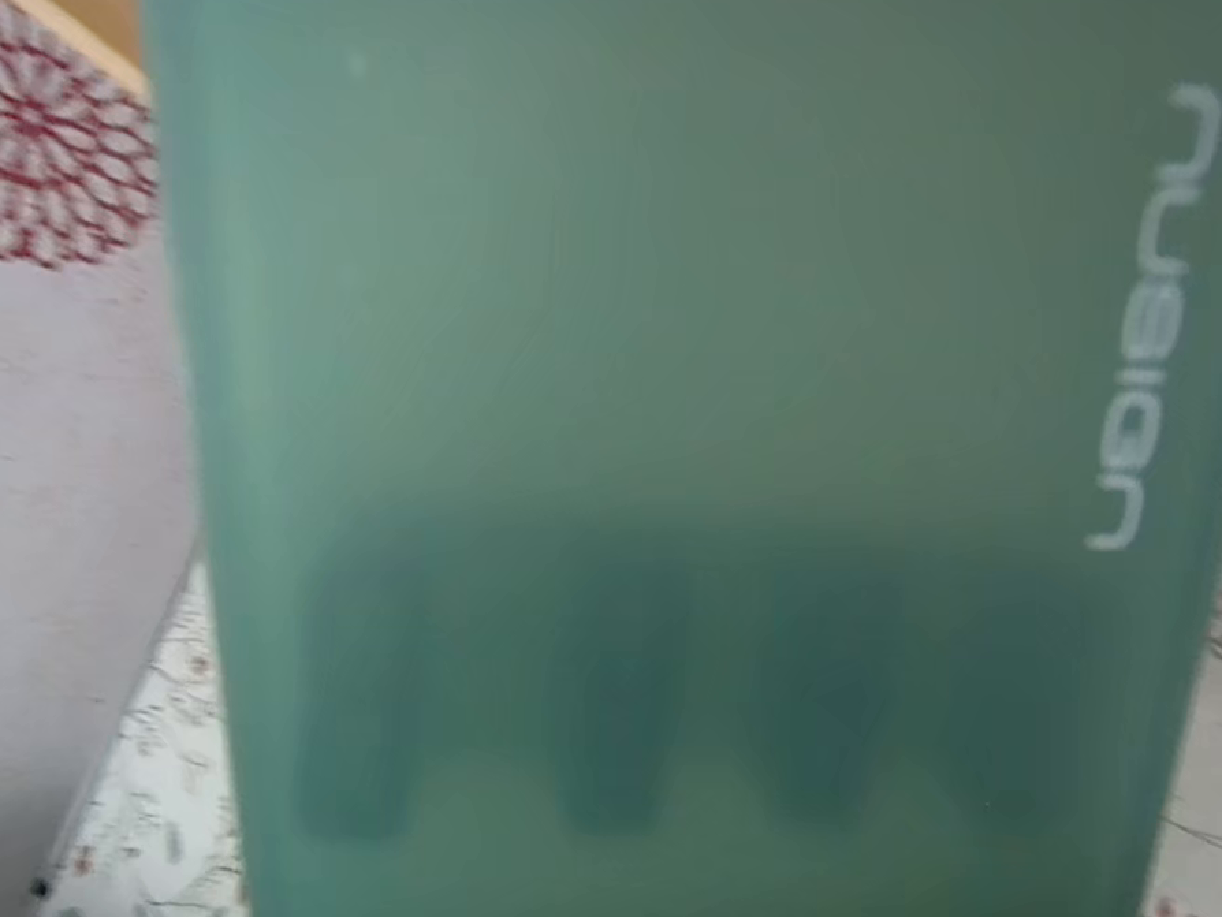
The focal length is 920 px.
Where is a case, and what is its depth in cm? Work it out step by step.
Pixel: (696, 405)
Edges: (213, 587), (1198, 666)
Size in pixels = √((1198 - 213)² + (666 - 587)²) = 988 px
Actual size ≈ 6.9 cm
Depth = focal length × actual size / size in pixels = 920 × 6.9 / 988 = 6.4 cm
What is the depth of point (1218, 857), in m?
0.26
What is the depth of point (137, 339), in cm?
63.9
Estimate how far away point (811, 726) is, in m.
0.07
